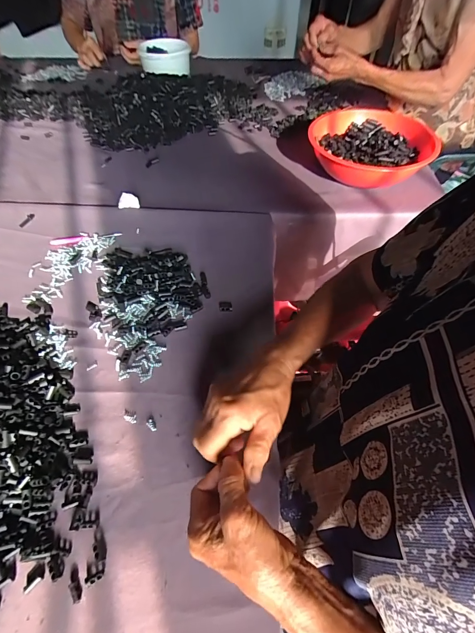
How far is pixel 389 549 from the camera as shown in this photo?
18.1 cm

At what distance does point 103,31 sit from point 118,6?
9.5 centimetres

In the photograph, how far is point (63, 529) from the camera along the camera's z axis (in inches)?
11.41

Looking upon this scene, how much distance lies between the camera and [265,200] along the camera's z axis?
2.164 ft

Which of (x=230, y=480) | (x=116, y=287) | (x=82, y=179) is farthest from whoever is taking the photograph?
(x=82, y=179)

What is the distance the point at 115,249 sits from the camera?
537 millimetres

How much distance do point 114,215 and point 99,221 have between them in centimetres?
3.2

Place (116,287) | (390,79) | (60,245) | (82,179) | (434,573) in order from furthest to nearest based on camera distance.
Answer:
(390,79) > (82,179) > (60,245) > (116,287) > (434,573)

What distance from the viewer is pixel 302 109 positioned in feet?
2.99

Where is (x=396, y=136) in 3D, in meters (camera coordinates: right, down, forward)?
(0.342, -0.386, 0.695)

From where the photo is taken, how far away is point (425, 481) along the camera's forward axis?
17.6 centimetres

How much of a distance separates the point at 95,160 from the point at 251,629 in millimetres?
881

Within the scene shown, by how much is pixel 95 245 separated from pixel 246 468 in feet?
1.47

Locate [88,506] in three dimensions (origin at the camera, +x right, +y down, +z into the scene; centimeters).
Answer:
(-15.1, 19.2, 30.3)

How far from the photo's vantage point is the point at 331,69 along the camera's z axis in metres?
0.78

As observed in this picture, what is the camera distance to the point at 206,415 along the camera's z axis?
297 mm

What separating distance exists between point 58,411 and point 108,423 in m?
0.06

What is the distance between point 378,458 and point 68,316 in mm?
425

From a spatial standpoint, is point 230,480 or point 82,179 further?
point 82,179

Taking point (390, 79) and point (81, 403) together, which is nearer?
point (81, 403)

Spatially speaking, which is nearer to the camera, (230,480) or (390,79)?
(230,480)

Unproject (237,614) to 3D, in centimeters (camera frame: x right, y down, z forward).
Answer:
(0.0, 26.1, 25.9)

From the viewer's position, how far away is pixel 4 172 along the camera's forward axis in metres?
0.71
